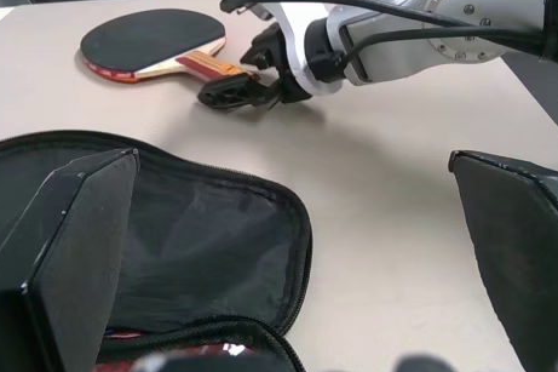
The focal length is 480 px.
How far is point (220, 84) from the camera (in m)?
0.411
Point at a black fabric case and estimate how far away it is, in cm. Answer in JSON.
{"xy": [217, 246], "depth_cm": 28.1}
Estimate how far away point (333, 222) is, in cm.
28.9
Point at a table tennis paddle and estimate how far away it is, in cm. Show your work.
Pixel: (139, 46)
Opposite edges: (81, 48), (224, 44)
Size in the image = √((224 − 81)² + (48 − 44)²) = 143 px
True size ≈ 16.9 cm
Depth = focal length × true size / size in the image = 480 × 16.9 / 143 = 56.7 cm
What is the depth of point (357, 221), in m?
0.288
